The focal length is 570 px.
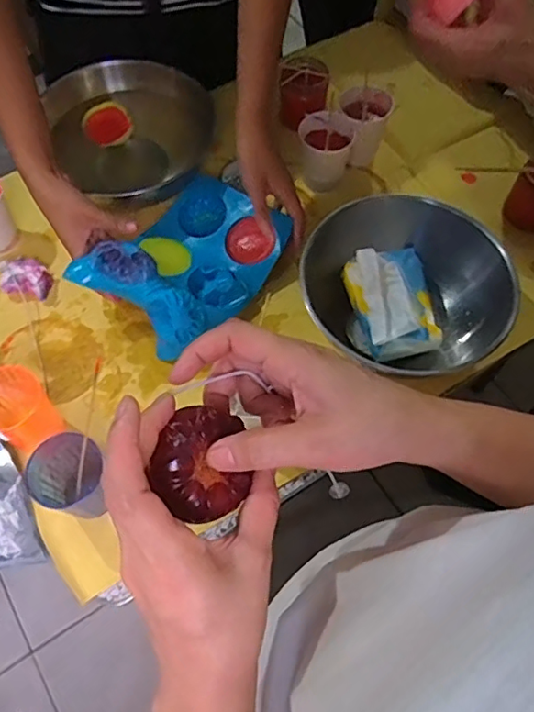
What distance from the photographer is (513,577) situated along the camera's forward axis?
0.749ft

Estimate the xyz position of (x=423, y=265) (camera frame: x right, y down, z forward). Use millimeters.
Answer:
(189, -109, 685)

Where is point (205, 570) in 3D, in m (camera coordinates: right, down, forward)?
(-0.029, 0.101, 0.267)

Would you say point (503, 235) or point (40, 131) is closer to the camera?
point (40, 131)

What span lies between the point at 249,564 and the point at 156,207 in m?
0.55

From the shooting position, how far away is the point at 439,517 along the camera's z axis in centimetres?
34.6

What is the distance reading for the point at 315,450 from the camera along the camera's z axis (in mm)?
290

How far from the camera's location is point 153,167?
0.81 meters

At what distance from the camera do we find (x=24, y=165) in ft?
1.98

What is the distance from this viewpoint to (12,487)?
23.53 inches

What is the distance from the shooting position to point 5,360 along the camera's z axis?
0.67 metres

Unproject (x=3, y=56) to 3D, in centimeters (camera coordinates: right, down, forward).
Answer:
(-27.5, -31.2, 59.0)

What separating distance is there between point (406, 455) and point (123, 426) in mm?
152

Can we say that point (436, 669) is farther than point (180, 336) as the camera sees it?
No

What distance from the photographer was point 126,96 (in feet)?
2.47

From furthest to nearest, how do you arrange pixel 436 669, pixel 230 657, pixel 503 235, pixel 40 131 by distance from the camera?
pixel 503 235, pixel 40 131, pixel 230 657, pixel 436 669

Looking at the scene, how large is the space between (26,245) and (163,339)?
249 millimetres

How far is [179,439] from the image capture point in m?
0.30

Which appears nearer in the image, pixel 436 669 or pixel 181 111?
pixel 436 669

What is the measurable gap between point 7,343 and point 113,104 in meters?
0.35

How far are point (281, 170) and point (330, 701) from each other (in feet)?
1.80

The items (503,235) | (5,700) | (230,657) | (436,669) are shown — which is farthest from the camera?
(5,700)

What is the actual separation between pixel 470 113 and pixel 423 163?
0.12 m
